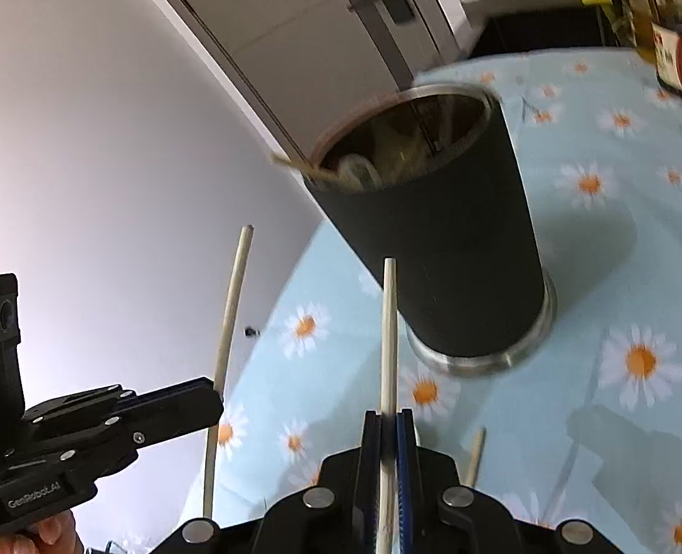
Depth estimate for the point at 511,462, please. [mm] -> 200 millimetres
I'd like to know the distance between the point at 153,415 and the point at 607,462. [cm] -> 24.1 centimetres
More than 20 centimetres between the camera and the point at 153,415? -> no
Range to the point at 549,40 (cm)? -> 76.5 centimetres
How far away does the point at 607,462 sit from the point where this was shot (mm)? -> 165 millimetres
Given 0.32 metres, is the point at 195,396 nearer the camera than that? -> yes
